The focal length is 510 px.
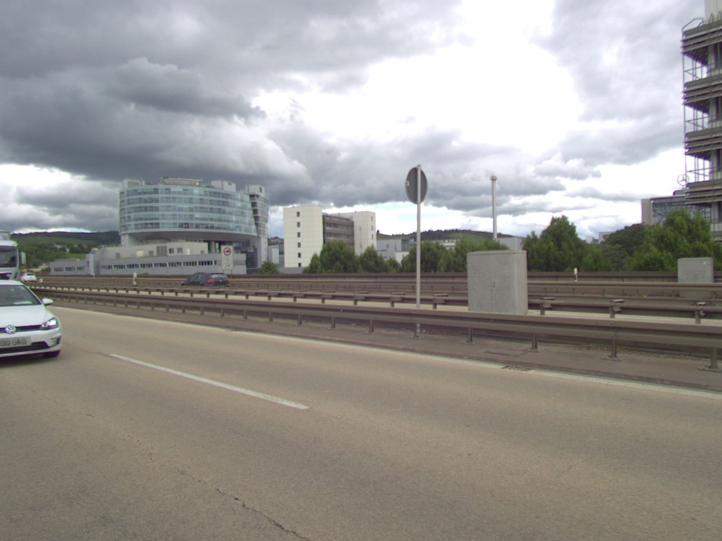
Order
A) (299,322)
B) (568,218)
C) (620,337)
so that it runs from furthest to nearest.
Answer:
(568,218), (299,322), (620,337)

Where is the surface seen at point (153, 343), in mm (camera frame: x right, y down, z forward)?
(-4849, 1657, 12106)

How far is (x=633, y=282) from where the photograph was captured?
20755mm

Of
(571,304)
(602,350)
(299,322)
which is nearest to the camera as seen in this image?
(602,350)

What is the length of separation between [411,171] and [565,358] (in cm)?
468

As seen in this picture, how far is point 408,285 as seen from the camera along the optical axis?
29255 mm

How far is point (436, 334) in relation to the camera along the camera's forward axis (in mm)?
11042

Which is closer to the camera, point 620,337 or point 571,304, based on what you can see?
point 620,337

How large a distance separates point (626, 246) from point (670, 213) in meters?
24.9

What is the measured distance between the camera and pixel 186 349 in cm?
1095

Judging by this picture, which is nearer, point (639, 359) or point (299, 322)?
point (639, 359)

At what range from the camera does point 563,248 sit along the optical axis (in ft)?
106

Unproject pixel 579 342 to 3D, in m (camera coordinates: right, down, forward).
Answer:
(3.90, 1.26, 9.04)

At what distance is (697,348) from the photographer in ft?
25.4

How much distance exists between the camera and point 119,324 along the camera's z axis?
17.5 metres

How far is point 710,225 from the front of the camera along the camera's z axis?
93.6ft

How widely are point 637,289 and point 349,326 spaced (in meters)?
14.1

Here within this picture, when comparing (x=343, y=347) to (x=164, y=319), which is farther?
(x=164, y=319)

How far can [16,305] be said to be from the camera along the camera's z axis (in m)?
10.9

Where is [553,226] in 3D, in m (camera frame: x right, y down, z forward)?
(12.78, -2.80, 33.59)

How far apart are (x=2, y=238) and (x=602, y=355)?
33.3 m

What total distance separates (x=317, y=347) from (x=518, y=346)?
13.2 feet

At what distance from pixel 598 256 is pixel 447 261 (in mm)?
10641
